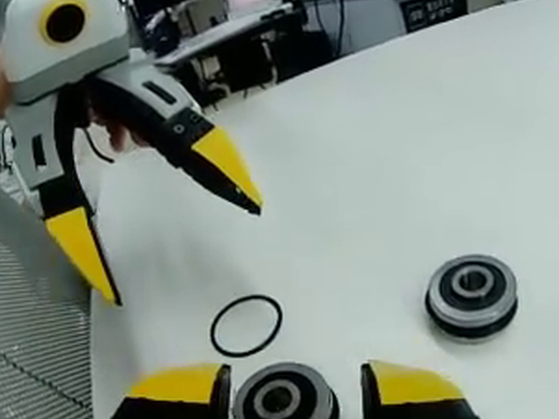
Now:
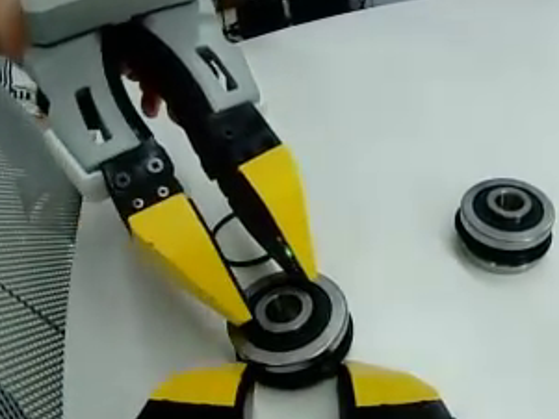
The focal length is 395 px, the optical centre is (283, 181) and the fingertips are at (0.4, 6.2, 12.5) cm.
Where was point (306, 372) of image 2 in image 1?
out of view
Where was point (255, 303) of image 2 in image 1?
[253, 394]
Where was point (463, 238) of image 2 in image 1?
[433, 318]
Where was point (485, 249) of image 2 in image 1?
[455, 328]
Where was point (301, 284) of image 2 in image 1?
[290, 376]
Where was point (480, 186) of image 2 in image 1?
[445, 267]
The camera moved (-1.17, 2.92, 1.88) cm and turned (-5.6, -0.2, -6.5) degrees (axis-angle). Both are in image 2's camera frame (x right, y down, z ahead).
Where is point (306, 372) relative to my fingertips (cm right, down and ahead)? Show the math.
In image 1: out of view, so can't triangulate
Estimated depth ≈ 11.4 cm
Right of the camera ≈ 0.7 cm
Down from the camera ≈ 6.0 cm
Offset = (right, down, depth) - fingertips = (0.7, 6.0, 11.4) - (0.4, 6.2, 12.5) = (0.3, -0.2, -1.1) cm
Between the fingers? yes
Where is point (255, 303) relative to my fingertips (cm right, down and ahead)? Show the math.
In image 1: (253, 394)
Lens distortion: too large to triangulate
Estimated depth ≈ 13.1 cm
Right of the camera ≈ -1.0 cm
Down from the camera ≈ 4.2 cm
Offset = (right, down, depth) - fingertips = (-1.0, 4.2, 13.1) - (0.4, 6.2, 12.5) = (-1.4, -2.0, 0.6) cm
Between the fingers? no
